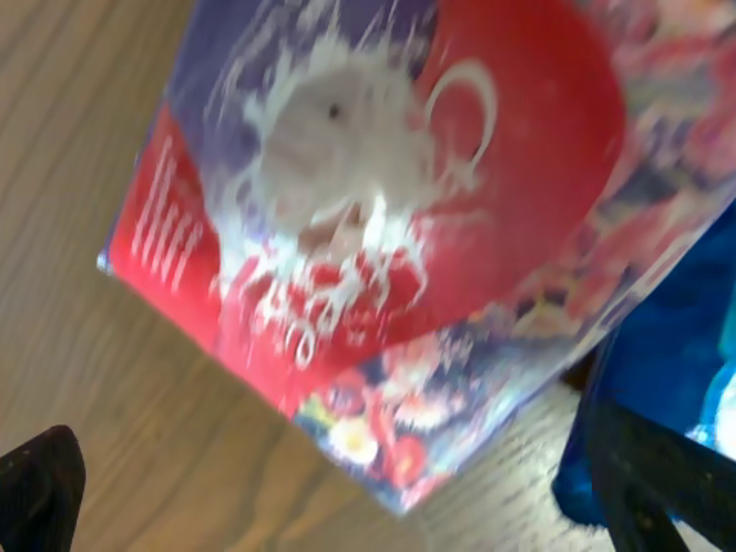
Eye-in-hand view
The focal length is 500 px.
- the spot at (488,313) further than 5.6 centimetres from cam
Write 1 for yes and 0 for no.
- 1
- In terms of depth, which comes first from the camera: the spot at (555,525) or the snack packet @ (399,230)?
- The snack packet @ (399,230)
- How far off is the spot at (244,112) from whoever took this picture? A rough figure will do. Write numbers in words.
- Eleven centimetres
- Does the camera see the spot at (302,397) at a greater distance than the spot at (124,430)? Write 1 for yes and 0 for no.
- 0
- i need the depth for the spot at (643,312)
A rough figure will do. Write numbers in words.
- Eleven centimetres
